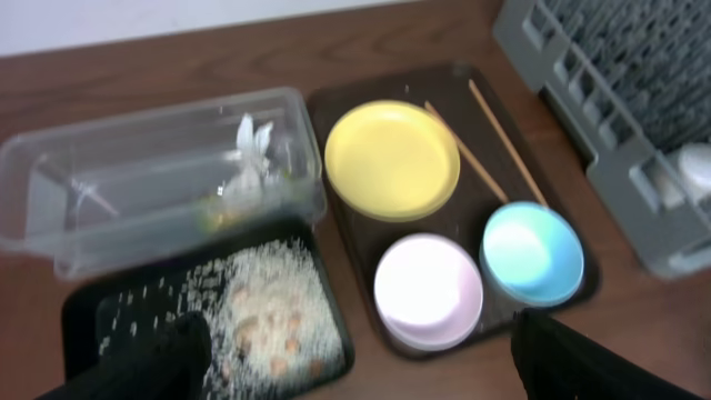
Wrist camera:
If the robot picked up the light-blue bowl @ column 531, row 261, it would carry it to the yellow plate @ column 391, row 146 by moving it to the left in the frame.
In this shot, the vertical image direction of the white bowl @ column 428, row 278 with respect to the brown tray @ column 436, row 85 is down.
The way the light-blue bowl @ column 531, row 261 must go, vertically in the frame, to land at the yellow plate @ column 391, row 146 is up.
